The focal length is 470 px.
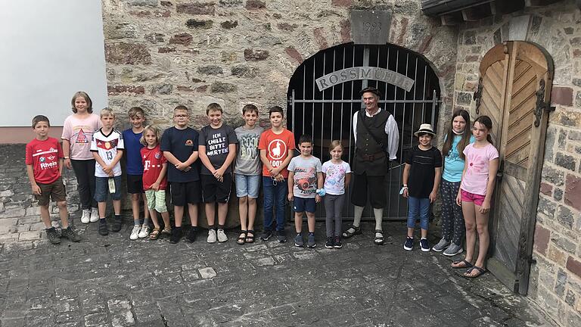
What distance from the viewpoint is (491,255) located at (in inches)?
187

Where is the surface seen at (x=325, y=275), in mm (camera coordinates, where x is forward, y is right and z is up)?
(4555, 338, -1079)

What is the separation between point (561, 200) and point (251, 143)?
3093 millimetres

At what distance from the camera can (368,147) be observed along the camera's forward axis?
5.38m

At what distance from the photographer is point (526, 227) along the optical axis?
4.11 meters

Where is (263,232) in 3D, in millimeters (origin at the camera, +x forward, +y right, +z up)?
(5594, -317, -817)

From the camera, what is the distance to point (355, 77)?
5.65 m

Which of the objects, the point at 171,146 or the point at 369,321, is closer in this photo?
the point at 369,321

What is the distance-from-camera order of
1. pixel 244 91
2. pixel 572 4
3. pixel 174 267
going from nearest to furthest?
pixel 572 4 < pixel 174 267 < pixel 244 91

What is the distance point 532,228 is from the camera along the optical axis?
407 centimetres

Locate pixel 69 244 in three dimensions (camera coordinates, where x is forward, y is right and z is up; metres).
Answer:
(5.25, -2.45, -0.89)

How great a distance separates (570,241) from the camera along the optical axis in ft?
11.9

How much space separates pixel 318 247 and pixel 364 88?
1994 millimetres

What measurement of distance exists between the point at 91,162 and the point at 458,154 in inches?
165

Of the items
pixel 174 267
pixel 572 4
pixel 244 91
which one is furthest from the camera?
pixel 244 91

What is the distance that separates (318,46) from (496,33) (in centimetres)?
188

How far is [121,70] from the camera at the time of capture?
5414 mm

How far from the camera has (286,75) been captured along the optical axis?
5543mm

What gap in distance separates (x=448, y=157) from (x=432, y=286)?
1379 mm

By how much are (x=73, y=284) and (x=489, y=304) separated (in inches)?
144

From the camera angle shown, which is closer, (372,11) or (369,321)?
(369,321)

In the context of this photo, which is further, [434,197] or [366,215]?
[366,215]

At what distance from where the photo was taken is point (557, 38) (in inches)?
148
